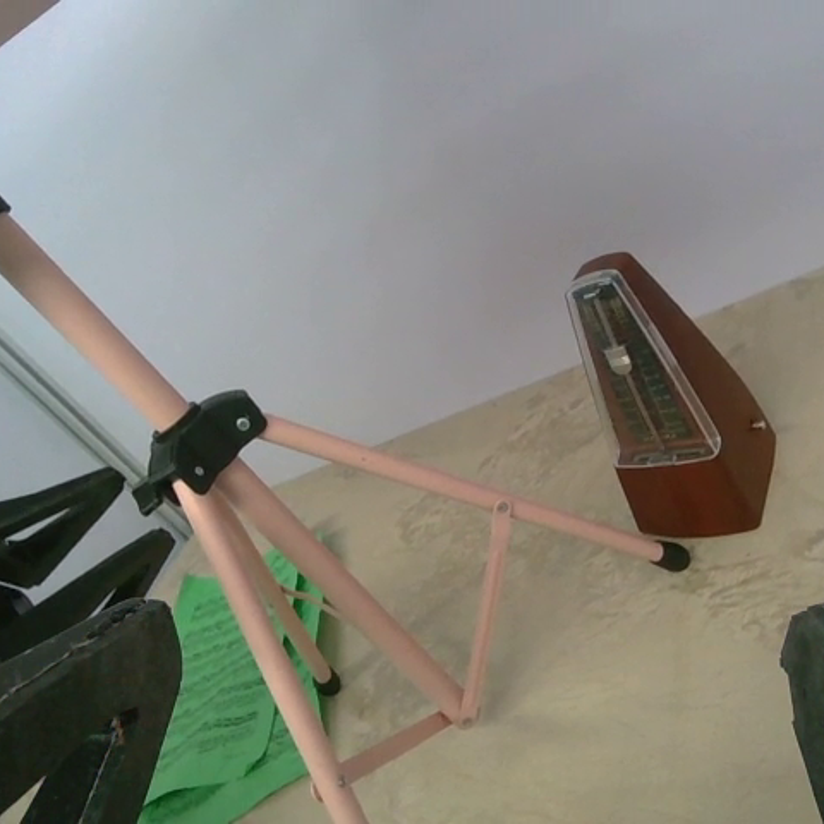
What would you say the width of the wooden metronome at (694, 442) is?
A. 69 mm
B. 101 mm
B. 101 mm
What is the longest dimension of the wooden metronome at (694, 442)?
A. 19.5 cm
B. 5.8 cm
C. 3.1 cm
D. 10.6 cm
A. 19.5 cm
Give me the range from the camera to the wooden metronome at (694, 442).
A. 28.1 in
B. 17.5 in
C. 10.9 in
B. 17.5 in
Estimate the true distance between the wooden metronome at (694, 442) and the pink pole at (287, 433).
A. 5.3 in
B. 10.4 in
B. 10.4 in
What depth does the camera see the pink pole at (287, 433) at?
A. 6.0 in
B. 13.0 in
B. 13.0 in
